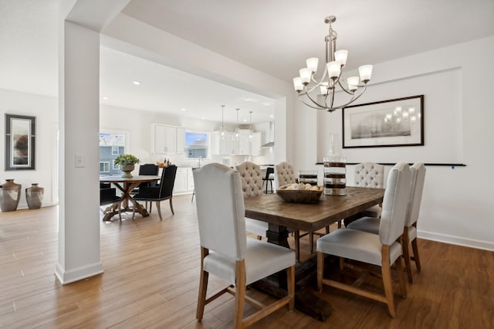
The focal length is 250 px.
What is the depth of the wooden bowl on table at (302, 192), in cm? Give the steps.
Opposite edges: (276, 192), (321, 194)
Actual size ≈ 36.7 cm
Apparent size = √((321 − 276)² + (194 − 192)²) = 45 px
Distance from the camera = focal length × actual size ÷ apparent size = 250 × 36.7 ÷ 45 = 203.9 cm
